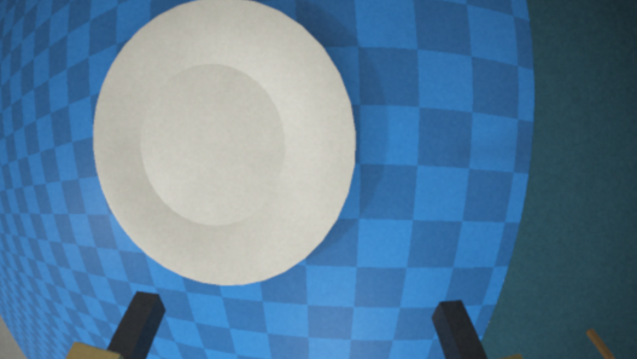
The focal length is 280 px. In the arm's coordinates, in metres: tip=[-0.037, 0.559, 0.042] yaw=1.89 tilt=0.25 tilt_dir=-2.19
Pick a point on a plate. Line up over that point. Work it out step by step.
Plate: pixel (225, 140)
Spot straight below the gripper: (322, 219)
Offset right in the image ≈ -0.070 m
Offset up in the image ≈ 0.047 m
Image right, in the arm's axes = (cos(yaw), sin(yaw)) = (cos(1.89), sin(1.89)) = (-0.314, 0.949)
Image up, in the arm's axes = (-sin(yaw), cos(yaw)) = (-0.949, -0.314)
Move = offset right × image right + offset up × image up = -0.070 × (-0.314, 0.949) + 0.047 × (-0.949, -0.314) = (-0.023, -0.081) m
Goal = tip + move = (-0.037, 0.559) + (-0.023, -0.081) = (-0.060, 0.478) m
Distance to move = √((-0.023)² + (-0.081)²) = 0.084 m
Lined up before the move (within 0.02 m)? 0.084 ≥ 0.02, so no
